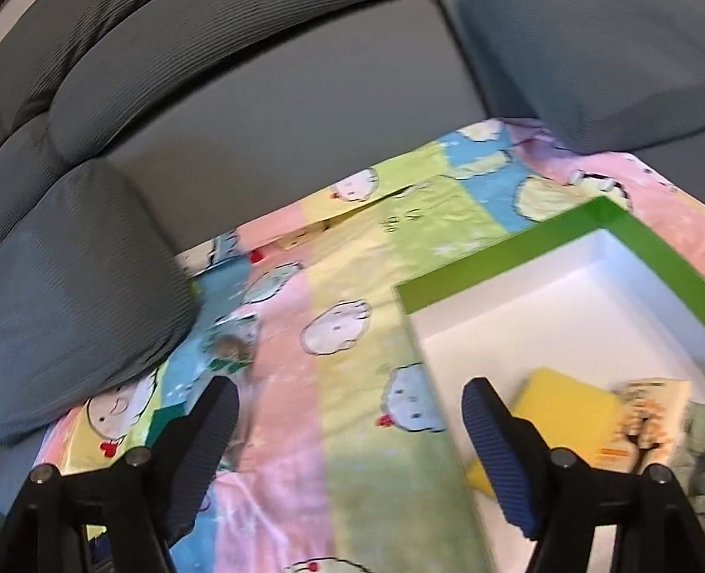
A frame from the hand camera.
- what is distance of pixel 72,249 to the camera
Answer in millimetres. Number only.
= 426
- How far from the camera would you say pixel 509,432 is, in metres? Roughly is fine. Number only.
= 0.08
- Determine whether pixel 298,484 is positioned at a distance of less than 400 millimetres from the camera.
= yep
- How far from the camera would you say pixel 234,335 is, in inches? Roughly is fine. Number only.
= 15
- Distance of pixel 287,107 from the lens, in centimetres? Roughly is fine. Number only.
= 54
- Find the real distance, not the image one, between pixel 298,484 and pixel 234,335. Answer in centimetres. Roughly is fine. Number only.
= 19
